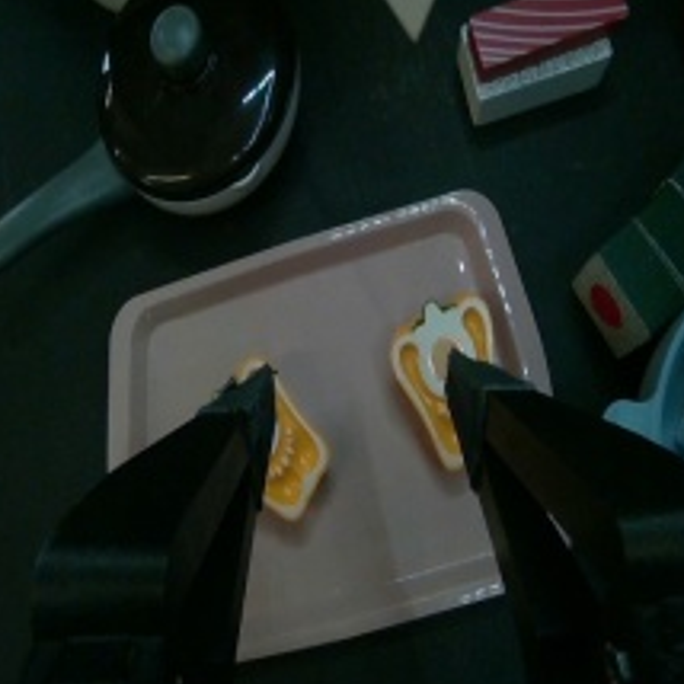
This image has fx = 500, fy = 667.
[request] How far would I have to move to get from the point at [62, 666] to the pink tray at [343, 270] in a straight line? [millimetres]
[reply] 218 mm
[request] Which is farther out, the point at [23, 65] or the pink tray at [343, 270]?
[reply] the point at [23, 65]
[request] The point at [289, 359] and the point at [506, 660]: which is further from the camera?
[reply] the point at [289, 359]
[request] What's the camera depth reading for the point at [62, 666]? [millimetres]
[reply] 69 mm
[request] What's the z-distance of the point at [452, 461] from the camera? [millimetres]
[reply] 231 mm
